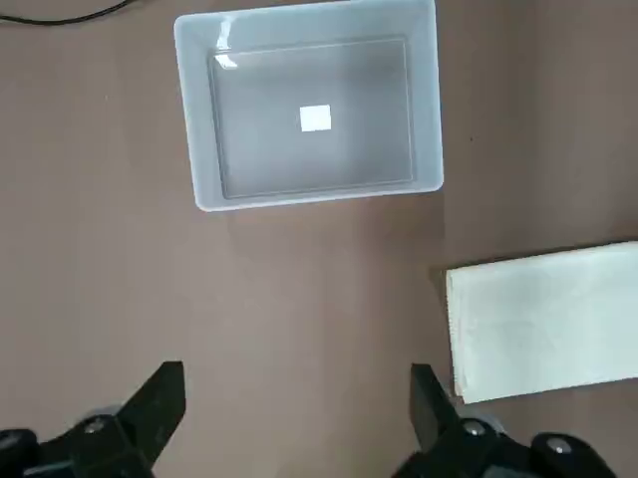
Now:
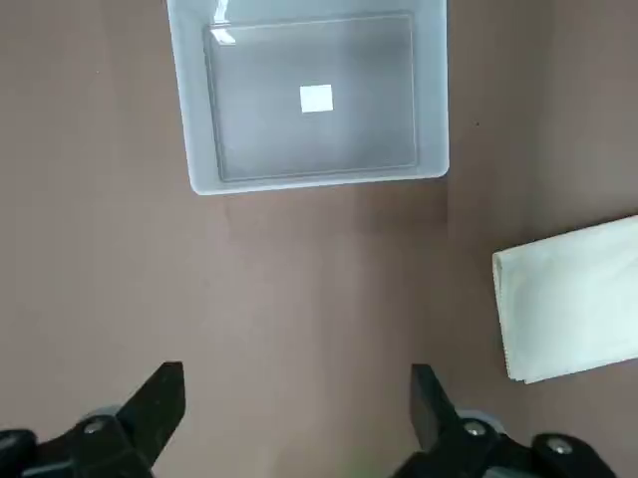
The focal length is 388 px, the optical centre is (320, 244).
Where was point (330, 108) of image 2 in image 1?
[328, 127]
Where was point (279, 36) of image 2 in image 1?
[280, 60]
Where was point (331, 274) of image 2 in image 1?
[332, 287]
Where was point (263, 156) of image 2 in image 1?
[265, 174]
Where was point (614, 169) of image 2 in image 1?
[604, 183]
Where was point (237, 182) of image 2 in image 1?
[240, 199]
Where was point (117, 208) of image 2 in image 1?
[123, 225]
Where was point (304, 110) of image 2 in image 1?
[304, 129]
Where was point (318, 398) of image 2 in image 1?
[320, 412]
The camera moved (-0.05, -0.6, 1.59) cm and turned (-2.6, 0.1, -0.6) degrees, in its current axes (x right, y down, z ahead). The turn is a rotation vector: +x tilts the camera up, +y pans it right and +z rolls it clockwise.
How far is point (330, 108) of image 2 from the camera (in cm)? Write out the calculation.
Match in image 1: (328, 127)
Lens distortion: small
With the camera's turn undone = (328, 127) rotated by (2.6, -0.1, 0.6) degrees = (329, 108)
Parallax in x = 329 - 330 = -1 px, too small to triangulate
Estimated depth ≈ 56.4 cm
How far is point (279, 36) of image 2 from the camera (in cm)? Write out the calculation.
Match in image 1: (280, 60)
Lens distortion: small
With the camera's turn undone = (280, 60) rotated by (2.6, -0.1, 0.6) degrees = (280, 37)
Parallax in x = 280 - 279 = 1 px, too small to triangulate
Estimated depth ≈ 54.4 cm
